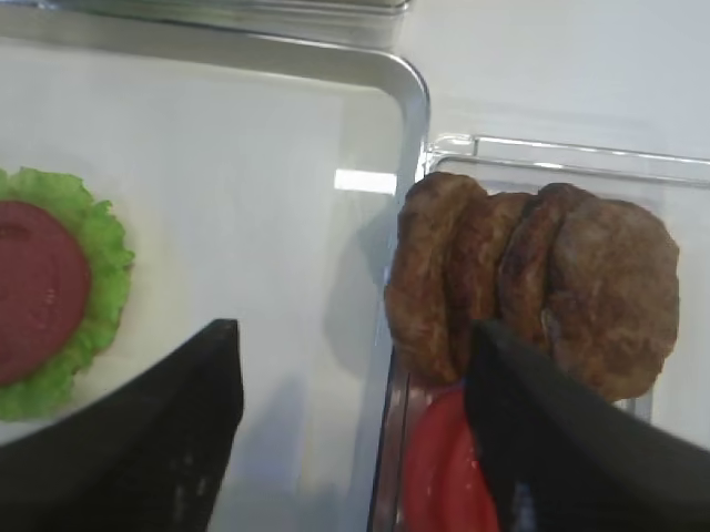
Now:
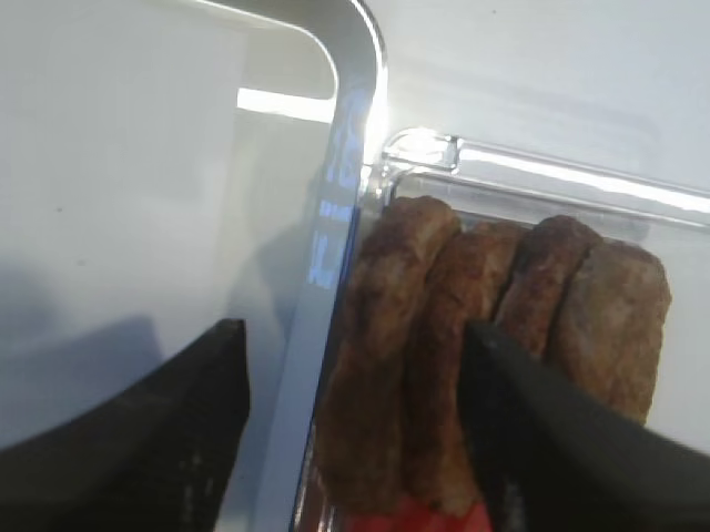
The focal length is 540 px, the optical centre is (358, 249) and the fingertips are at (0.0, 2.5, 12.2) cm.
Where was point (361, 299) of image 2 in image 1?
[405, 218]
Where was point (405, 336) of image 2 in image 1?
[439, 248]
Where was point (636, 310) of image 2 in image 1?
[611, 233]
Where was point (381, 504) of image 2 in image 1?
[431, 358]
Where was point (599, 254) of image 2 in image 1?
[586, 203]
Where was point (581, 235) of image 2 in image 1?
[573, 192]
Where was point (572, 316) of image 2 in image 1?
[563, 238]
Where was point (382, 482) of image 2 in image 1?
[429, 336]
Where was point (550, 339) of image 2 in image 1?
[548, 255]
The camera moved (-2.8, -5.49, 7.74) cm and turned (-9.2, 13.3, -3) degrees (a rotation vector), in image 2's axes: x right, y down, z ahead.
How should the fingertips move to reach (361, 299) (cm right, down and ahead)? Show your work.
Same point in image 1: (405, 218)
Lens distortion: small
With the camera's turn undone = (405, 218) rotated by (9.2, -13.3, 3) degrees = (282, 128)
Parallax in y = 128 - 299 = -171 px
Pixels from centre = 128 - 249 = -121 px
Depth = (focal length * move down - pixels from centre * move ahead) / parallax = (540 * (-5.49) - (-121) * 7.74) / (-171) = (-2964.6 - (-936.54)) / (-171) = -2028.06 / (-171) = 11.9 cm
Right of the camera = (x - centre x) * depth / focal length = (361 - 358) * 11.9 / 540 = 0.1 cm
Down from the camera = (y - centre y) * depth / focal length = (299 - 249) * 11.9 / 540 = 1.1 cm
Offset = (right, down, depth) - fingertips = (0.1, 1.1, 11.9) - (0.0, 2.5, 12.2) = (0.1, -1.4, -0.3) cm
Would closing now pinch that exact spot? maybe
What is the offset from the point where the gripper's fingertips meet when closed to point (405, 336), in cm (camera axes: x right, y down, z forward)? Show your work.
Same point in image 1: (439, 248)
Lens distortion: small
With the camera's turn undone = (439, 248) rotated by (9.2, -13.3, 3) degrees = (315, 161)
Parallax in y = 161 - 336 = -175 px
Pixels from centre = 161 - 249 = -88 px
Depth = (focal length * move down - pixels from centre * move ahead) / parallax = (540 * (-5.49) - (-88) * 7.74) / (-175) = (-2964.6 - (-681.12)) / (-175) = -2283.48 / (-175) = 13.0 cm
Right of the camera = (x - centre x) * depth / focal length = (405 - 358) * 13.0 / 540 = 1.1 cm
Down from the camera = (y - centre y) * depth / focal length = (336 - 249) * 13.0 / 540 = 2.1 cm
Offset = (right, down, depth) - fingertips = (1.1, 2.1, 13.0) - (0.0, 2.5, 12.2) = (1.1, -0.4, 0.8) cm
Would closing now pinch that exact spot? maybe
